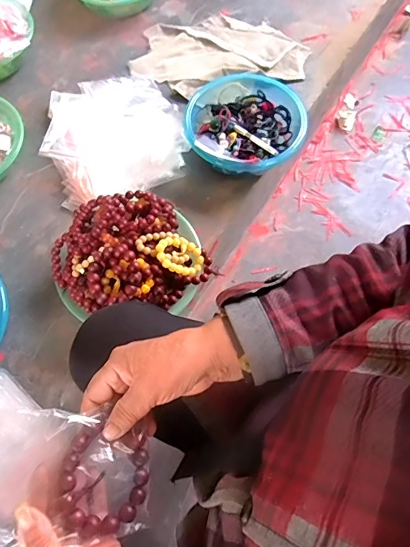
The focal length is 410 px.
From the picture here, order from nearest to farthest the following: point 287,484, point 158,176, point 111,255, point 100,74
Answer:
point 287,484
point 111,255
point 158,176
point 100,74

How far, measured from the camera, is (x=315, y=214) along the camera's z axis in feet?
3.353

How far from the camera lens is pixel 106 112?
2.751 feet

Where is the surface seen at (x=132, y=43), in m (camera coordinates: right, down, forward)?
(-0.173, -0.542, 0.975)

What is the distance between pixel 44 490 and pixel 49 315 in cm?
42.3

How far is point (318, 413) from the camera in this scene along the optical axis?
0.825 ft

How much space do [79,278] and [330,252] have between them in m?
0.613

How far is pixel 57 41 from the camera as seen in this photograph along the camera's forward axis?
978 millimetres

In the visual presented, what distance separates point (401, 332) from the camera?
239 millimetres

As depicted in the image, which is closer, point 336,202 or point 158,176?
point 158,176

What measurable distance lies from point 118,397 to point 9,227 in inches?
21.56

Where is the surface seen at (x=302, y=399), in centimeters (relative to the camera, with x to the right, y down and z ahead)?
(6.3, 8.2, 27.3)

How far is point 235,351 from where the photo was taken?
1.103 ft

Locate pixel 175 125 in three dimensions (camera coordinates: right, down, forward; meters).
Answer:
(-0.061, -0.290, 0.816)

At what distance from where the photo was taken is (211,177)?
31.84 inches

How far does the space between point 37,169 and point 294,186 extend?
1.991 ft

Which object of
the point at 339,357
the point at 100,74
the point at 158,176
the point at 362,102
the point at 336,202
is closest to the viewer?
the point at 339,357

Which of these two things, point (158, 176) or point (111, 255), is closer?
point (111, 255)

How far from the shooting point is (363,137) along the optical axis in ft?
3.646

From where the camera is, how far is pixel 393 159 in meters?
1.090

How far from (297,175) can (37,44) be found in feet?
2.314

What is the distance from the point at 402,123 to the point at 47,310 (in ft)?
3.322

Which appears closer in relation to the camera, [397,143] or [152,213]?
[152,213]
